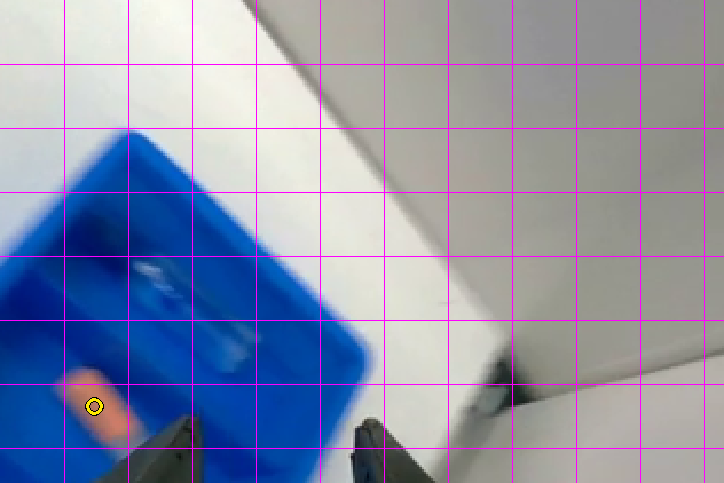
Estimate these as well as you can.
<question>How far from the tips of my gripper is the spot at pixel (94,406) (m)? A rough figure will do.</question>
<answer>0.28 metres</answer>
